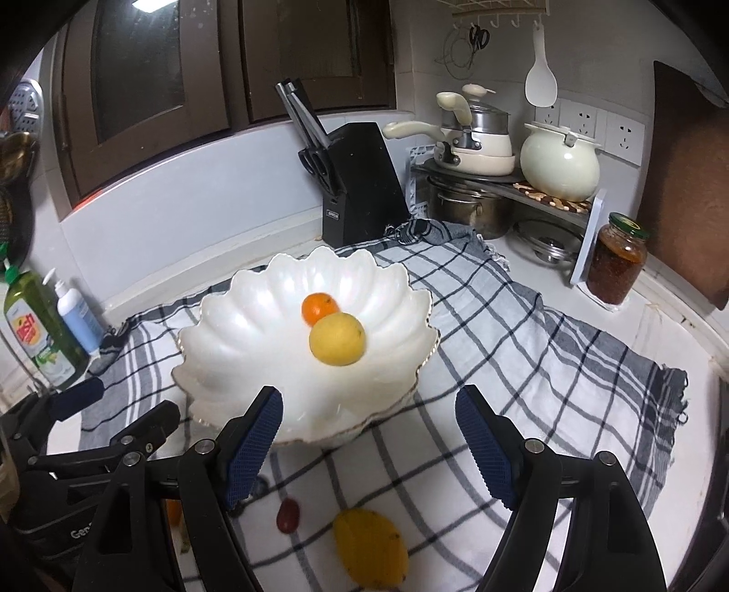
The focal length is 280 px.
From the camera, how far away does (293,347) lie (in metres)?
0.335

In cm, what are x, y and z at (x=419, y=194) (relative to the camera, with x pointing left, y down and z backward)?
(-11.4, -26.8, -58.9)

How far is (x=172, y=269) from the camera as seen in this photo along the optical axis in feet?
1.413

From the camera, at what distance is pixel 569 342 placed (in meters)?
0.300

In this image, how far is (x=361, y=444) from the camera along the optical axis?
0.798ft

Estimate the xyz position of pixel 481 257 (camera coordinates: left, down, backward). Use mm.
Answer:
(-194, -96, -451)

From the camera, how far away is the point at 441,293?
1.333 feet

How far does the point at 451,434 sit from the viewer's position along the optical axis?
24.3 cm

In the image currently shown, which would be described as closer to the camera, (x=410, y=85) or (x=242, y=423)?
(x=242, y=423)

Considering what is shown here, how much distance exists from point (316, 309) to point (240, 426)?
25.8cm

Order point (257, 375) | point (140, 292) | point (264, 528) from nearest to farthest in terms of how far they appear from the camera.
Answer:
point (264, 528) → point (257, 375) → point (140, 292)

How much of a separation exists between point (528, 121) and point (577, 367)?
1.750ft

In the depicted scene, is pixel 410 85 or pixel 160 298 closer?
pixel 160 298

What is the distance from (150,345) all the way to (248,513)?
0.324 metres

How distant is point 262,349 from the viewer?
33.3cm

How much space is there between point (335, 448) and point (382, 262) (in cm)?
32.0

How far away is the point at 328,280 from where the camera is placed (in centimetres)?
38.2

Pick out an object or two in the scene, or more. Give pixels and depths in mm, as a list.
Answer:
- checked cloth [524,328]: 332 mm
